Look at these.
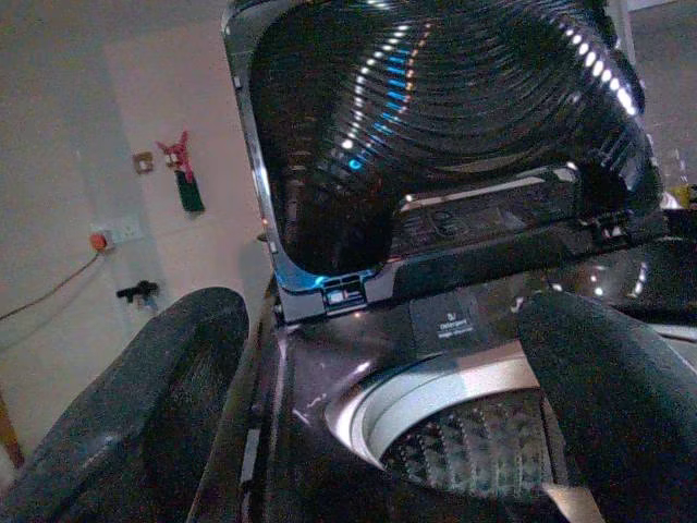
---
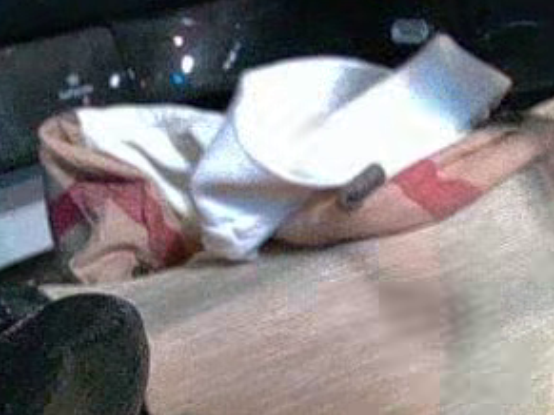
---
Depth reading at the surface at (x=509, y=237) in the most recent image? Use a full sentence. The z-distance from the camera to the surface at (x=509, y=237) in the most recent image is 26.3 centimeters.
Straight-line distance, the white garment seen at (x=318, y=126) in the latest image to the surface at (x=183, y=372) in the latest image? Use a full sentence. The surface at (x=183, y=372) in the latest image lies at a distance from the white garment seen at (x=318, y=126) in the latest image of about 10.1 centimeters.
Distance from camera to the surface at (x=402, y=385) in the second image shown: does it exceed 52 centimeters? no
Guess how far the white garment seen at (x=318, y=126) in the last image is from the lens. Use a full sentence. The distance between the lens and the white garment seen at (x=318, y=126) in the last image is 26.0 centimeters.
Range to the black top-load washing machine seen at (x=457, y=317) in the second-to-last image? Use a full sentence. Relative to the camera, the black top-load washing machine seen at (x=457, y=317) in the second-to-last image sits at a depth of 57.1 centimeters.
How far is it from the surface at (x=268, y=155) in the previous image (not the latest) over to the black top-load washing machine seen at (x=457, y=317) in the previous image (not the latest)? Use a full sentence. The 3D distance between the surface at (x=268, y=155) in the previous image (not the latest) and the black top-load washing machine seen at (x=457, y=317) in the previous image (not the latest) comes to 31.0 centimeters.
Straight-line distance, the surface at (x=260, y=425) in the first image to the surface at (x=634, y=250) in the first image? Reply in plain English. Straight-line distance, the surface at (x=260, y=425) in the first image to the surface at (x=634, y=250) in the first image: 52.1 centimeters.
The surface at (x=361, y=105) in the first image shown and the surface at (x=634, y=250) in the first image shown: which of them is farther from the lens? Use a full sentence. Of the surface at (x=361, y=105) in the first image shown and the surface at (x=634, y=250) in the first image shown, the one sitting further away is the surface at (x=634, y=250) in the first image shown.
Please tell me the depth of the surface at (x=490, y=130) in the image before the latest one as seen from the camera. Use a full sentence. Seen from the camera, the surface at (x=490, y=130) in the image before the latest one lies at a depth of 50.3 centimeters.
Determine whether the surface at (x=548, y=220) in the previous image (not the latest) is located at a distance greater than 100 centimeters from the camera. no
